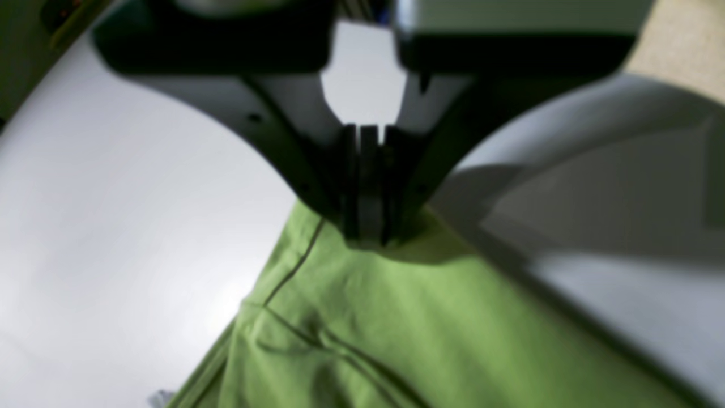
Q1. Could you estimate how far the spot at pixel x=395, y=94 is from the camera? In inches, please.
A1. Roughly 6.4 in.

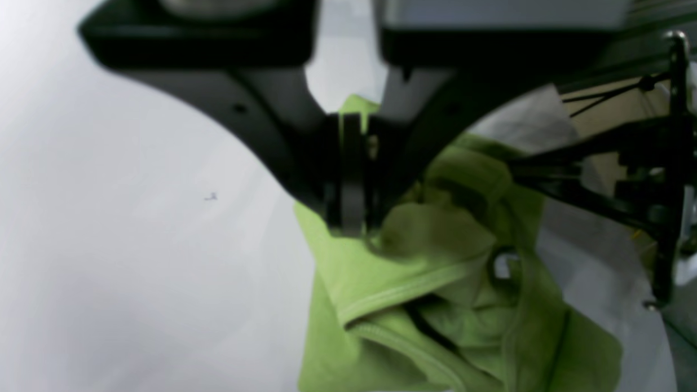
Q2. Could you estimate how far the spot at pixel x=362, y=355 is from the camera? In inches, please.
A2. Roughly 6.6 in.

